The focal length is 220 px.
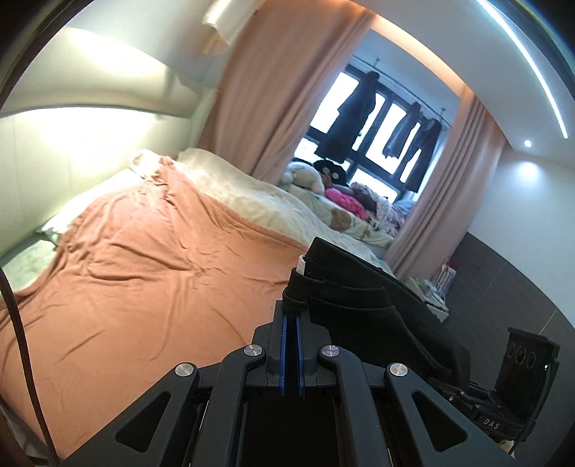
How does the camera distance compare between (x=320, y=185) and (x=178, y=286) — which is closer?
(x=178, y=286)

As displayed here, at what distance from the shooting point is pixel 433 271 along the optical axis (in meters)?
1.711

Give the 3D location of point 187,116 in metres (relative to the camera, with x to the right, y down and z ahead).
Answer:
(-0.651, -0.856, 1.136)

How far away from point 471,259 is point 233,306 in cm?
204.5

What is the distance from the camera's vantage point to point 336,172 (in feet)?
6.745

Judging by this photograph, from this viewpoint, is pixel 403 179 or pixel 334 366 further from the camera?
pixel 403 179

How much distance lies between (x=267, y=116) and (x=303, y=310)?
4.997 feet

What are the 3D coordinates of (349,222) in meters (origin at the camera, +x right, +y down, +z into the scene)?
(0.499, -0.211, 1.728)

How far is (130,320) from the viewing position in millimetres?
398

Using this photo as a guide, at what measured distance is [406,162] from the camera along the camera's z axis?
6.370ft

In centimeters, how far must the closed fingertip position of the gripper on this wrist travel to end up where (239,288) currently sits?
61.2

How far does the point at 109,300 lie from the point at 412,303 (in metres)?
0.602

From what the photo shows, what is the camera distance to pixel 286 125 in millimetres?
1321

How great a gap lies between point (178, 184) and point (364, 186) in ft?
5.148

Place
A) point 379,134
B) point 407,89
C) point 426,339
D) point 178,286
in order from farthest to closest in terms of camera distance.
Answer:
point 379,134 → point 407,89 → point 178,286 → point 426,339

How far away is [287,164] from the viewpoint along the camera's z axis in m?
1.484

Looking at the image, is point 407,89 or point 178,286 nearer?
point 178,286

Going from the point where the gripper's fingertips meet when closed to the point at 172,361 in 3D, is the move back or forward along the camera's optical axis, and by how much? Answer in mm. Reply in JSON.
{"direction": "forward", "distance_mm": 252}

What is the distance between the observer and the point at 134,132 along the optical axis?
69.4cm

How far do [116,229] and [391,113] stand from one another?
8.316 feet

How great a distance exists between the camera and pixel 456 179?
53.28 inches

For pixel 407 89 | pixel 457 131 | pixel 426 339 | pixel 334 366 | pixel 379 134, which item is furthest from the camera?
pixel 379 134

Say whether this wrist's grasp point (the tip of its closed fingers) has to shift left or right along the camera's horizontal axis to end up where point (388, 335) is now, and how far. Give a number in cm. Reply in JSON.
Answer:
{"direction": "right", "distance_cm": 6.4}

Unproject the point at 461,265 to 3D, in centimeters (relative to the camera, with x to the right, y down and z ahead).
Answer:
(162.5, 16.2, 158.9)

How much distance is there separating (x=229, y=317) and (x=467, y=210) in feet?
6.710

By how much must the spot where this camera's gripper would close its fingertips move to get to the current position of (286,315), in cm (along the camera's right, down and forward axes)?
(0.0, -0.1, -2.2)

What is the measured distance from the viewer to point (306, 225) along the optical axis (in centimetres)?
123.2
